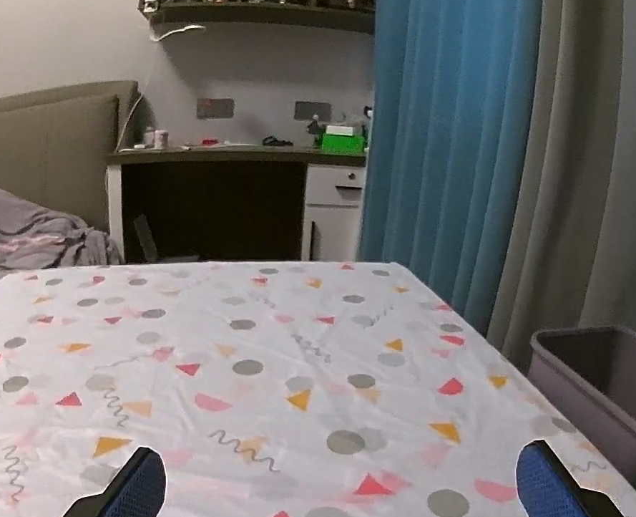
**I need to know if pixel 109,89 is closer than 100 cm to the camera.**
no

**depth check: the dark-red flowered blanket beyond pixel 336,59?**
The camera can't see the dark-red flowered blanket from here.

